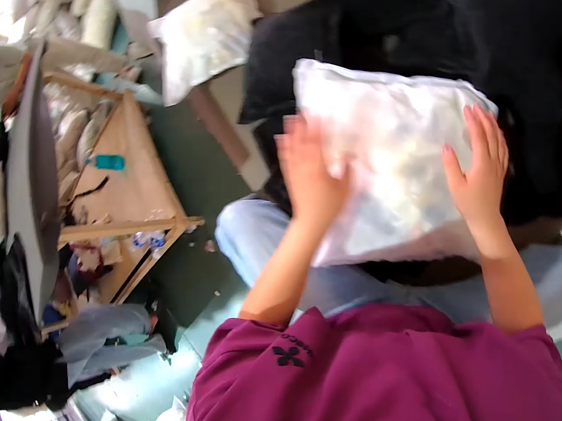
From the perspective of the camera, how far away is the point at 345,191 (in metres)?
0.361

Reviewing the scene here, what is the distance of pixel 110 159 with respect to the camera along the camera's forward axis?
3.855 ft

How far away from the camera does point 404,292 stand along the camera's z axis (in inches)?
19.50

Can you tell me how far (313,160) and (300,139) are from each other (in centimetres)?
3.5

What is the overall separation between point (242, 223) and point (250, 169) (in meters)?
0.236

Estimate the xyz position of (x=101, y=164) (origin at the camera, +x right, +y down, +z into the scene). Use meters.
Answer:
(-0.931, -0.229, 1.138)

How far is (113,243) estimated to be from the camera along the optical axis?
4.024 ft

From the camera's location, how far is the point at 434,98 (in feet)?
1.171

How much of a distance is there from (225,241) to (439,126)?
0.464 metres

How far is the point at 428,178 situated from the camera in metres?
0.349

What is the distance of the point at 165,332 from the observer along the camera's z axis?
4.628ft

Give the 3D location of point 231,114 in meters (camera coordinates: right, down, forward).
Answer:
(-0.147, -0.276, 0.732)

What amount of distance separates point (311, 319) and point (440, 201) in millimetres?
262

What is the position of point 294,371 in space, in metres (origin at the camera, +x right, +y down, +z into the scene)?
(0.011, 0.171, 0.249)

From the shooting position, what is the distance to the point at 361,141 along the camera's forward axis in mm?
371

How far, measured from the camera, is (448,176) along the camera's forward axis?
0.294 m
